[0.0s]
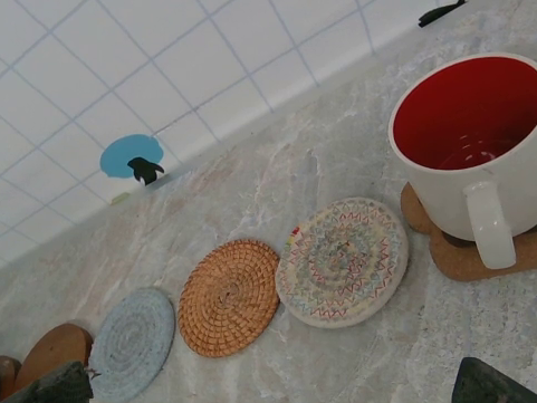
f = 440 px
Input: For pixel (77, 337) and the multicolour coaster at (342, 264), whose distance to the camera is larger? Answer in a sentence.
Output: Depth comparison of pixel (77, 337) and the multicolour coaster at (342, 264): the farther is pixel (77, 337).
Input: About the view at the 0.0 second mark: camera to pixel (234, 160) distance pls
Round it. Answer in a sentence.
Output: The z-distance from the camera to pixel (234, 160) is 48 cm.
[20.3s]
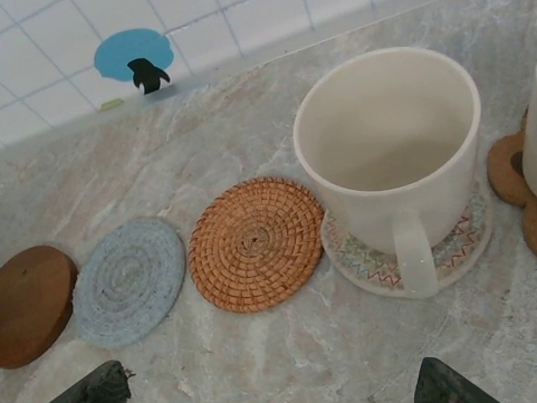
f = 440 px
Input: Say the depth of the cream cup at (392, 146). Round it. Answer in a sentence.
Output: From the lens, the cream cup at (392, 146) is about 26 cm away.
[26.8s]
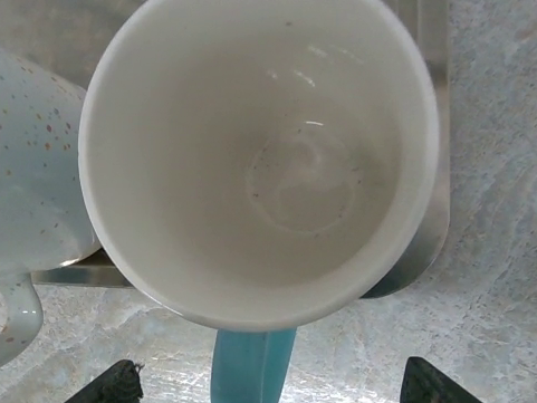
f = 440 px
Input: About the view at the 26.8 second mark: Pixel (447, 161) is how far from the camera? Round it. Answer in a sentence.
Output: The distance between the camera and pixel (447, 161) comes out to 18 cm.
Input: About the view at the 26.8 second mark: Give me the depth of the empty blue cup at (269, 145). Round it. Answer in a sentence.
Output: Relative to the camera, the empty blue cup at (269, 145) sits at a depth of 20 cm.
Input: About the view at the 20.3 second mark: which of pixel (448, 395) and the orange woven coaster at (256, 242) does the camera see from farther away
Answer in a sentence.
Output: Between pixel (448, 395) and the orange woven coaster at (256, 242), the object deeper in the scene is the orange woven coaster at (256, 242).
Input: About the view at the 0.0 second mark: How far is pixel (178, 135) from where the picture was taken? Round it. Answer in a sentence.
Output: From the lens, pixel (178, 135) is about 54 cm away.
